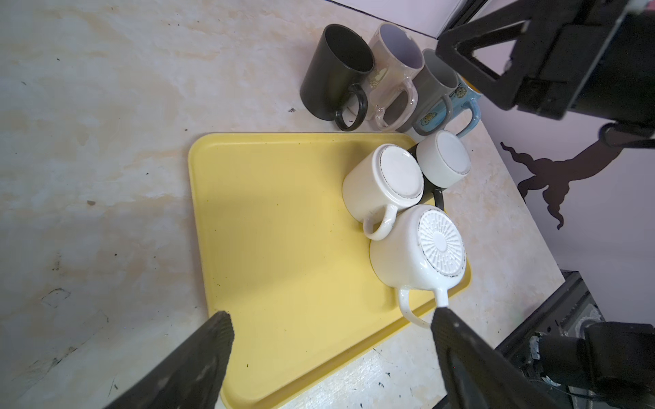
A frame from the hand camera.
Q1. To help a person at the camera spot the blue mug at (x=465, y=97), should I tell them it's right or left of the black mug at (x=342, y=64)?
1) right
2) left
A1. 1) right

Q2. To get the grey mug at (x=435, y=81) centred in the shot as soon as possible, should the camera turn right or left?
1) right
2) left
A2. 1) right

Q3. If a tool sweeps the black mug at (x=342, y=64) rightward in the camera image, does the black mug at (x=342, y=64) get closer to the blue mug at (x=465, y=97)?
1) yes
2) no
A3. 1) yes

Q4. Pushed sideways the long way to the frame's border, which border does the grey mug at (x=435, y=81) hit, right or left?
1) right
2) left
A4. 2) left

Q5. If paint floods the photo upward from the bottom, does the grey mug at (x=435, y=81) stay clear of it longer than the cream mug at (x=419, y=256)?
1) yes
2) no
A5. 1) yes

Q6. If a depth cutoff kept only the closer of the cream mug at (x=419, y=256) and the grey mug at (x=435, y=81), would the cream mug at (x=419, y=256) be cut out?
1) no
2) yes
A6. 1) no

